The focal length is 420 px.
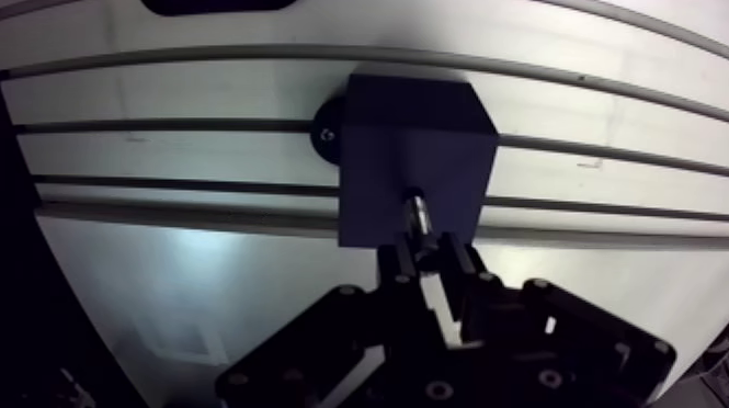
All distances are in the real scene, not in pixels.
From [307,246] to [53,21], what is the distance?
25.4 cm

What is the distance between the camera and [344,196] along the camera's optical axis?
20.9 cm

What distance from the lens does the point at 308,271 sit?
1.079ft

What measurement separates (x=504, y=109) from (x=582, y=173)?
0.085 m

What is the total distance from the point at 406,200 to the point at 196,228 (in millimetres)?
177

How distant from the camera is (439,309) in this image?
0.355 m

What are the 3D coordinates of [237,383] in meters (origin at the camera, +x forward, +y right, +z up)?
(0.089, -0.030, -0.042)

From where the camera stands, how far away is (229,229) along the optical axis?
30.3 centimetres

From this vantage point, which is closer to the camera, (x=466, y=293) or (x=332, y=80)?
(x=466, y=293)

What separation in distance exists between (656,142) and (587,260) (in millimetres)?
115

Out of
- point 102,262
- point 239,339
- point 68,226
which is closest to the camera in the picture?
point 68,226

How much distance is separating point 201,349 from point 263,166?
24.1 cm

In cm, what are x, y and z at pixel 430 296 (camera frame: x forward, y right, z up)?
(34.6, 5.6, -7.8)

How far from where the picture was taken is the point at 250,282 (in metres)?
0.338

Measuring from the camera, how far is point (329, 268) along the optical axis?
0.326m

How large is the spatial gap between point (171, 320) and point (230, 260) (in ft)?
0.403

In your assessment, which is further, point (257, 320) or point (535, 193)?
point (257, 320)

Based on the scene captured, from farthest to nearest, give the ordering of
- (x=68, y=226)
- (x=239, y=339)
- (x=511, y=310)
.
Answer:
(x=239, y=339)
(x=68, y=226)
(x=511, y=310)

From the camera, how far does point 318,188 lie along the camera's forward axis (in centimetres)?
29.9

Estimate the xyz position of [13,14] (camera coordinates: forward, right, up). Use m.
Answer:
(0.205, -0.256, 0.141)

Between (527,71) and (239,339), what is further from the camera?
(239,339)

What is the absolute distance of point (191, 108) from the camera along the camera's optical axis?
0.836ft

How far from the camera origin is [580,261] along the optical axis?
32.0cm
